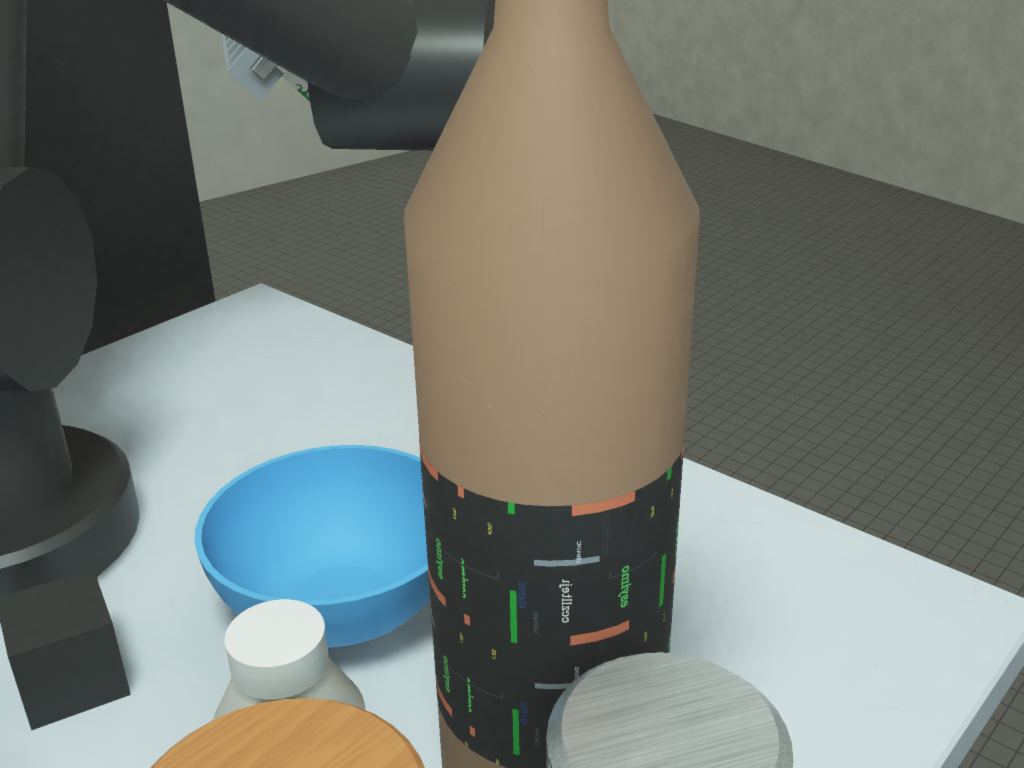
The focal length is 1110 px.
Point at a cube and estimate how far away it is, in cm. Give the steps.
Pixel: (62, 648)
Endpoints: (42, 584), (82, 711)
Size in pixels = sqrt((82 - 42)^2 + (711 - 584)^2) = 133 px
Actual size: about 5.7 cm
Distance = focal length * actual size / size in pixels = 1110 * 5.7 / 133 = 47.6 cm
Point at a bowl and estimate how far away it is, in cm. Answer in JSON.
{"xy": [323, 538], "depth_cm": 55.6}
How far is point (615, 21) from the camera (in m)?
4.235
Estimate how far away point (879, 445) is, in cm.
218.3
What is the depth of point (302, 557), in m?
0.549
